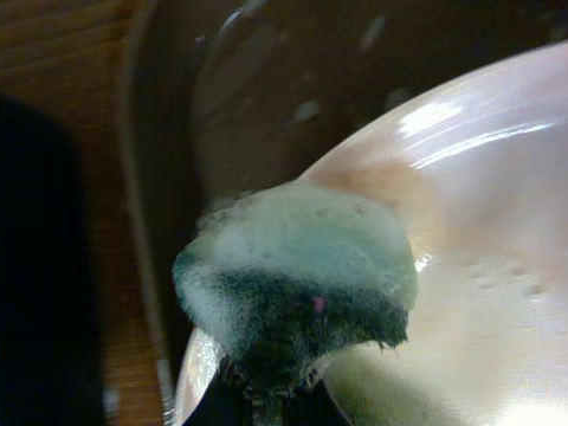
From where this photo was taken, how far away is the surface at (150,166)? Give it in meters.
approx. 0.111 meters

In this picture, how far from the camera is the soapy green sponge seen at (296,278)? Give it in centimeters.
approx. 7.2 centimeters

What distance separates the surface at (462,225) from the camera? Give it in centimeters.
approx. 8.9 centimeters

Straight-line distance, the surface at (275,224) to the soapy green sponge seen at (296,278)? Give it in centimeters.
approx. 1.2 centimeters

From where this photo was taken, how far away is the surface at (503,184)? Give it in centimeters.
approx. 8.7 centimeters

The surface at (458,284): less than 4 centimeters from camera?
no

